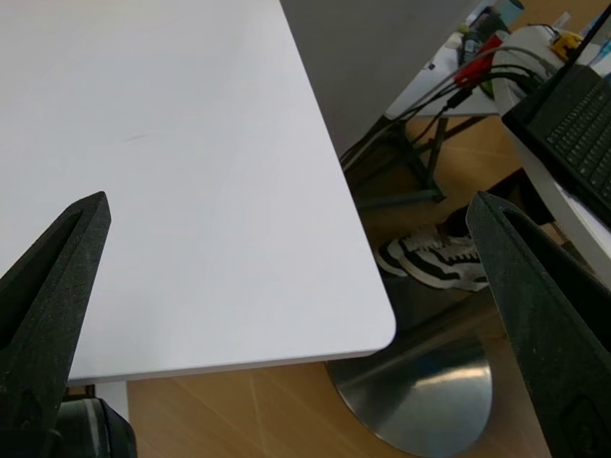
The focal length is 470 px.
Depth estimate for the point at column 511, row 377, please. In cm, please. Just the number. 156.0
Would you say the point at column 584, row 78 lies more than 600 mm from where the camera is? yes
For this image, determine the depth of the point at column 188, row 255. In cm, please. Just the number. 33.6
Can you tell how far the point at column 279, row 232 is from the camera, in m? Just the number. 0.389
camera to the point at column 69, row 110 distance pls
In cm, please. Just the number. 34.9
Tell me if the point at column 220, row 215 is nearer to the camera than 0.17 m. no
